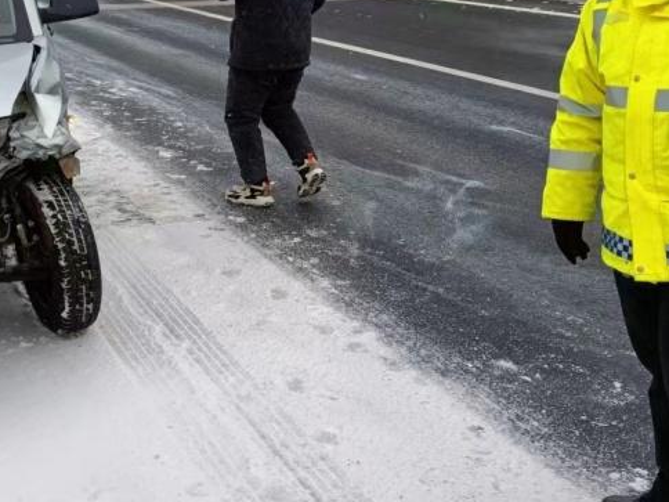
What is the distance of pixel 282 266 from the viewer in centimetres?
522

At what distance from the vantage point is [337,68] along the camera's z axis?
35.6 feet

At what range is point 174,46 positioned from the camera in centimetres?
1283

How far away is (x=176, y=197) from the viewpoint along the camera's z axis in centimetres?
639

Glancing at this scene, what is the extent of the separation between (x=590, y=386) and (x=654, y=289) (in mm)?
1235

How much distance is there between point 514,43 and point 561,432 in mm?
9250

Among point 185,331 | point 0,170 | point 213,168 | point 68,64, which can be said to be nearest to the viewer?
point 0,170

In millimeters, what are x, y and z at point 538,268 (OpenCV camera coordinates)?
(967, 77, 5213)

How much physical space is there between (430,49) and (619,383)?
8.47 meters

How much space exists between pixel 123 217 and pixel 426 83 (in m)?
4.75

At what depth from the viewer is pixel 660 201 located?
105 inches

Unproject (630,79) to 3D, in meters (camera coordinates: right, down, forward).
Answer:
(0.73, -0.43, 2.66)

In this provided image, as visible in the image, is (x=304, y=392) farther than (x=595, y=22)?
Yes

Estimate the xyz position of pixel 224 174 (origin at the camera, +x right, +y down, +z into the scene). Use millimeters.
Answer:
(-720, -498, 6942)

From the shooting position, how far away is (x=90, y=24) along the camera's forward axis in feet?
49.4

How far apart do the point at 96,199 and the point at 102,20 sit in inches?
397

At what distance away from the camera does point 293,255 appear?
17.7 feet

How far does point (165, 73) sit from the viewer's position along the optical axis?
426 inches

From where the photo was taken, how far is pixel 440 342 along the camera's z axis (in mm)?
4353

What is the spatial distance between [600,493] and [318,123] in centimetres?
537

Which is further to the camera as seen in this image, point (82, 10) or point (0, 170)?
point (82, 10)

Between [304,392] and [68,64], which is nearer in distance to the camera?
[304,392]

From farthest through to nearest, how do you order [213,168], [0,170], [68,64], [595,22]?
[68,64], [213,168], [0,170], [595,22]
